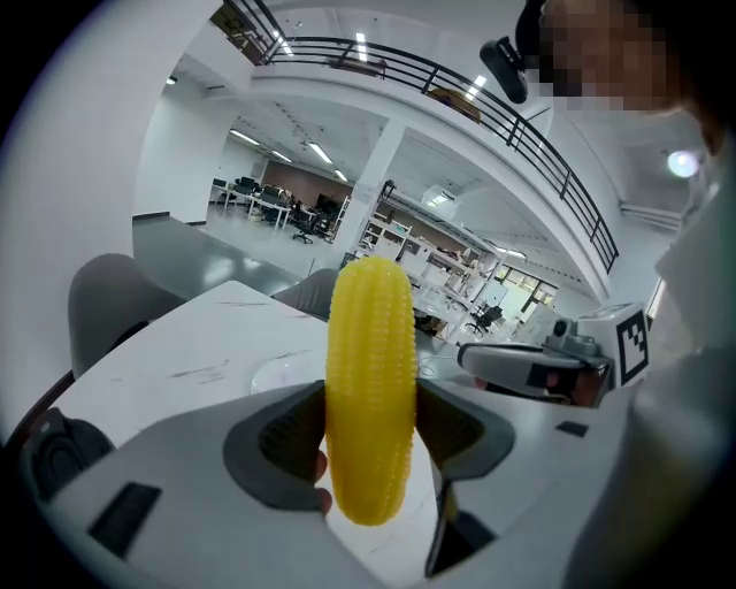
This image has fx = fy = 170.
| est. distance the yellow corn cob @ (369,385) to pixel (288,291) | 0.85 m |
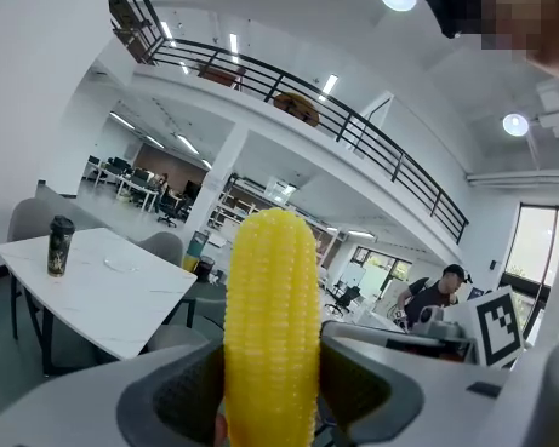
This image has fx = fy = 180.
| est. distance pixel (207,196) to the plate @ (115,263) | 2.03 m |
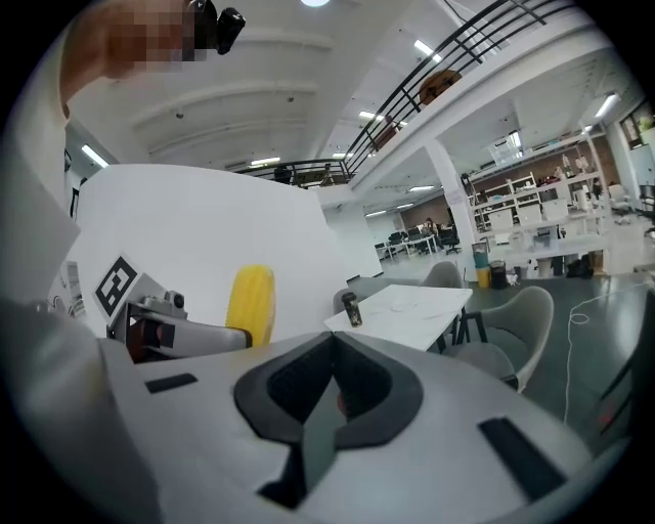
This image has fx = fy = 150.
| est. distance pixel (204,214) to the corn cob @ (251,303) | 1.86 m |
